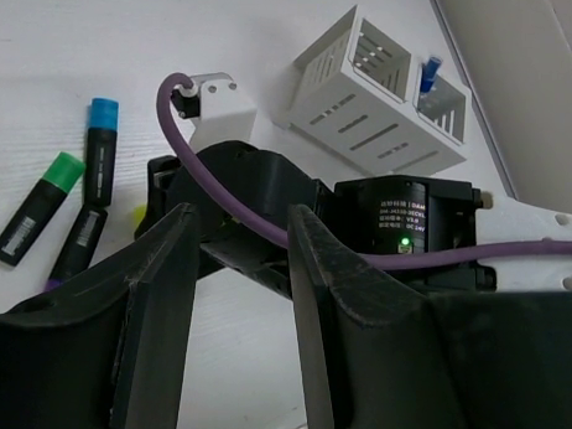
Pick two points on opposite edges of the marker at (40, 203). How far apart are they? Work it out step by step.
Actual size ≈ 10.3 cm
Opposite edges: (1, 260), (74, 157)
Apparent size = √((74 - 1)² + (260 - 157)²) = 126 px
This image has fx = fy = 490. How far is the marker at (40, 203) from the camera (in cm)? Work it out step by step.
Depth = focal length × actual size / apparent size = 490 × 10.3 / 126 = 40.1 cm
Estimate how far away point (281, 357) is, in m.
0.485
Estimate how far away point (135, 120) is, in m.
0.491
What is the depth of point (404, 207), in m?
0.262
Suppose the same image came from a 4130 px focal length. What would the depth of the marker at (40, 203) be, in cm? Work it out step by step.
Depth = focal length × actual size / apparent size = 4130 × 10.3 / 126 = 337.6 cm
